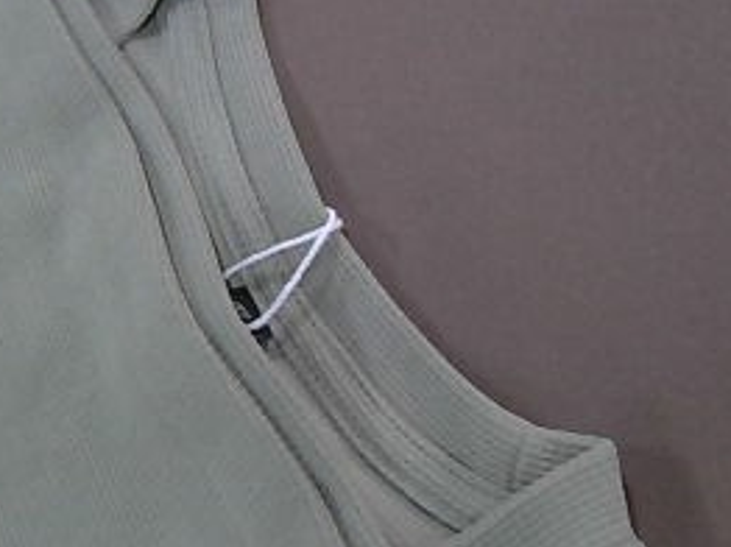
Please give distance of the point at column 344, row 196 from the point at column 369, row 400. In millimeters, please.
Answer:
48 millimeters
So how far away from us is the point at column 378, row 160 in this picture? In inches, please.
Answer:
12 inches
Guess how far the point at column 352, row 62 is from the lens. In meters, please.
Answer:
0.30 meters
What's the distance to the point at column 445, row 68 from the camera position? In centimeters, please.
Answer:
29 centimeters
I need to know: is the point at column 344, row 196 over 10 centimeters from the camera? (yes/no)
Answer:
yes
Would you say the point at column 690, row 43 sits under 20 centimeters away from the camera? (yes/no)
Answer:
no
